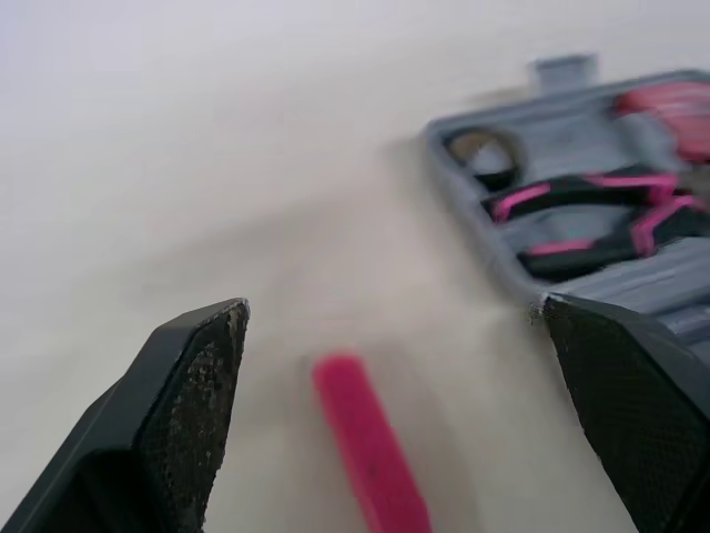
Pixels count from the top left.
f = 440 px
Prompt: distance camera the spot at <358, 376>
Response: 15.1 cm

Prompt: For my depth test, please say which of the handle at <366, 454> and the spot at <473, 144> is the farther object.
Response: the spot at <473, 144>

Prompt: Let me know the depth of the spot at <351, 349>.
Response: 15.9 cm

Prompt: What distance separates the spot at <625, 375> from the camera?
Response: 7.1 cm

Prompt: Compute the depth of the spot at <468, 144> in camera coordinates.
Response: 21.0 cm

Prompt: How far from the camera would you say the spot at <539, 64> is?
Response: 24.8 cm

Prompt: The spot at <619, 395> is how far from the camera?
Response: 7.3 cm

